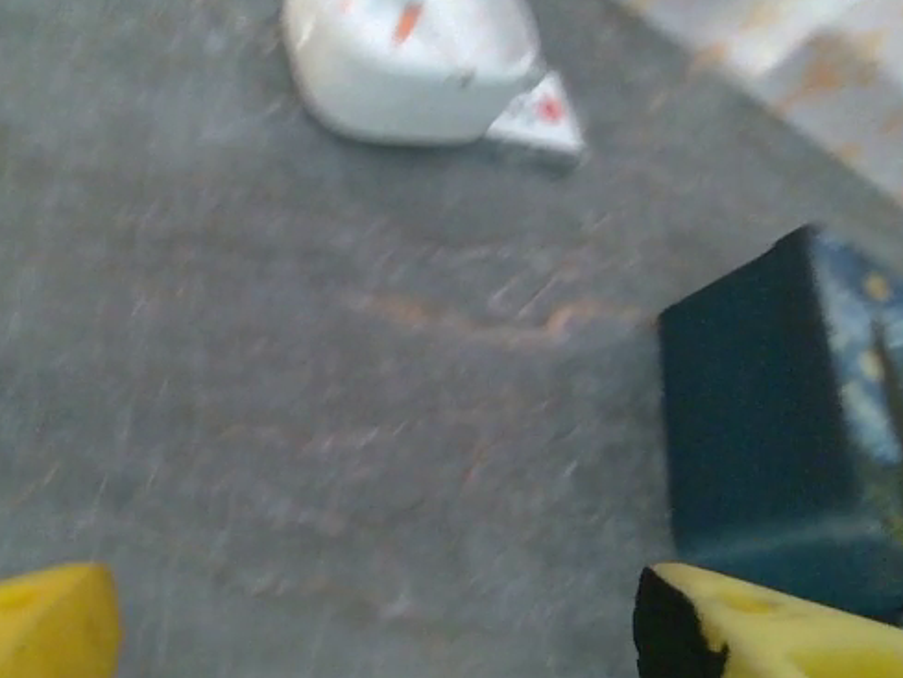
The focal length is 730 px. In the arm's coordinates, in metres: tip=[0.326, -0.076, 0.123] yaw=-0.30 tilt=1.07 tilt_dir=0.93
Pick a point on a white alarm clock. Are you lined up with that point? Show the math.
White alarm clock: at (412, 43)
Going straight down, the gripper lands at: (142, 673)
Error right in the picture ≈ 0.056 m
Error up in the picture ≈ 0.211 m
Picture right, in the arm's axes = (cos(yaw), sin(yaw)) = (cos(-0.30), sin(-0.30)) = (0.955, -0.296)
Picture up, in the arm's axes = (-sin(yaw), cos(yaw)) = (0.296, 0.955)
Move = error right · picture right + error up · picture up = 0.056 · (0.955, -0.296) + 0.211 · (0.296, 0.955) = (0.116, 0.185) m
Goal = tip + move = (0.326, -0.076) + (0.116, 0.185) = (0.442, 0.109) m
Length of the move = √(0.116² + 0.185²) = 0.218 m
Lined up (within 0.02 m)? 0.218 ≥ 0.02, so no
